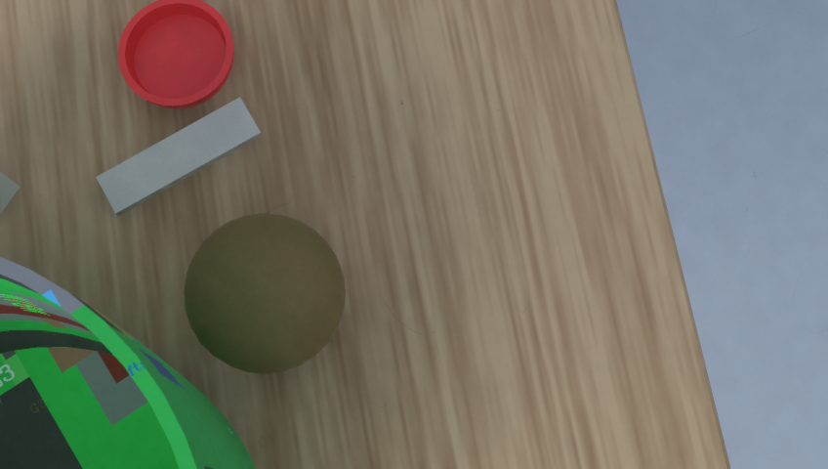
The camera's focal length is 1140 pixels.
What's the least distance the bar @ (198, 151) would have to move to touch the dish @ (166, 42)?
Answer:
7 mm.
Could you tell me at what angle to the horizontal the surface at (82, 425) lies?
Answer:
0 degrees.
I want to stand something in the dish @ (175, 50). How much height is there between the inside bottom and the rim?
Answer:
9 mm.
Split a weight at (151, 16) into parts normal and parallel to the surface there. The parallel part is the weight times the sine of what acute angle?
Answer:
77 degrees.
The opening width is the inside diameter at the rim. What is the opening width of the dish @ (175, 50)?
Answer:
47 mm.
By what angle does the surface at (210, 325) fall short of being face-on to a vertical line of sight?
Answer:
49 degrees.
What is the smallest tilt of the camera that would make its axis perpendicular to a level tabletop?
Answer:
13 degrees.
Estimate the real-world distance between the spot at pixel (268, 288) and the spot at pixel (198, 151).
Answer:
106 mm.
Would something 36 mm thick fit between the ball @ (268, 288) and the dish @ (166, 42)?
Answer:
Yep.
